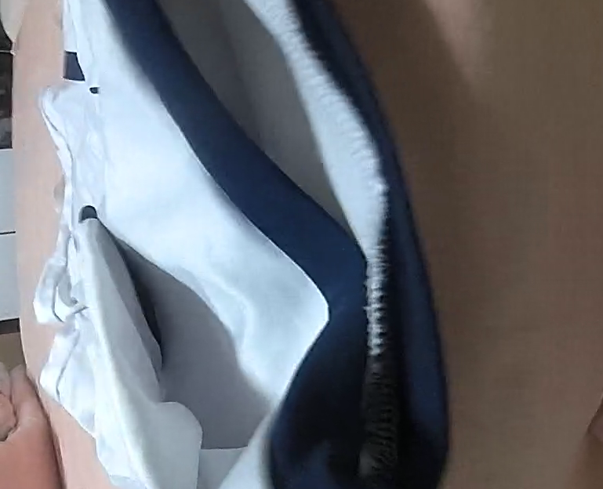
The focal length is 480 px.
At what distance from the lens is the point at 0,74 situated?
189.5 cm

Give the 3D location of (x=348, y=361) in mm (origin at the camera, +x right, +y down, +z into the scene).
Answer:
(8, 18, 73)

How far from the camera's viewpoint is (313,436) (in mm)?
68

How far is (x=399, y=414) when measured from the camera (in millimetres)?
73

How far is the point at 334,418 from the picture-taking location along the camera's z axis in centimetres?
7.0

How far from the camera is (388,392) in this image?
73 millimetres

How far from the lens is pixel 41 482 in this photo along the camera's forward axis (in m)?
0.855

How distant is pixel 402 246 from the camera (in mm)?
77

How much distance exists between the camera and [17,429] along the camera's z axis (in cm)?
85.1

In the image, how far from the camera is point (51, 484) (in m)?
0.875
